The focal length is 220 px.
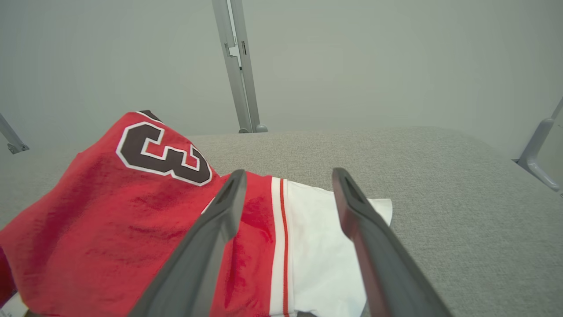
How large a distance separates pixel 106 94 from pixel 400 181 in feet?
2.977

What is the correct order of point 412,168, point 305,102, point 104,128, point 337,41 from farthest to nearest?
1. point 104,128
2. point 305,102
3. point 337,41
4. point 412,168

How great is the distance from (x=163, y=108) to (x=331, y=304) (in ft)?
2.552

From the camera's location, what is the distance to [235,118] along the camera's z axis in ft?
2.425

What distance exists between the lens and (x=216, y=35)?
0.603 meters

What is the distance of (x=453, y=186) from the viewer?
26.1cm

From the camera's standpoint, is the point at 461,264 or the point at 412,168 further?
the point at 412,168

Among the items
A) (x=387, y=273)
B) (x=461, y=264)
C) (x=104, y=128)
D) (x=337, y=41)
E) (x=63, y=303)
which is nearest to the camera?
(x=387, y=273)

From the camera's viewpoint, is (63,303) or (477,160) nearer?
(63,303)

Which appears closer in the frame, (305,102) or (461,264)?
(461,264)

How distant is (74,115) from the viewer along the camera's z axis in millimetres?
777

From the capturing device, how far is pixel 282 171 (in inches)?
12.06

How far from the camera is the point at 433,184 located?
0.266 metres

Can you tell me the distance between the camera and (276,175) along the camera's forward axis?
0.300m

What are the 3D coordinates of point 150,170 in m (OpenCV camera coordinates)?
(-0.114, 0.011, 0.189)

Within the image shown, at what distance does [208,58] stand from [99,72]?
0.376 metres

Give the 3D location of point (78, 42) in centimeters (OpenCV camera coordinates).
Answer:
(-61.9, -35.7, 63.3)

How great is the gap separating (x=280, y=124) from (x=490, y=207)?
0.595 metres

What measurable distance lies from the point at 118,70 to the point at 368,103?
2.634 feet

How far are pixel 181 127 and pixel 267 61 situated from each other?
0.381 metres

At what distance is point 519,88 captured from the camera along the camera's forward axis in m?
0.611

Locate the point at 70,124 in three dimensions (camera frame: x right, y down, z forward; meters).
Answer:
(-0.808, -0.128, 0.801)

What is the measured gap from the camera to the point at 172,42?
0.619 metres
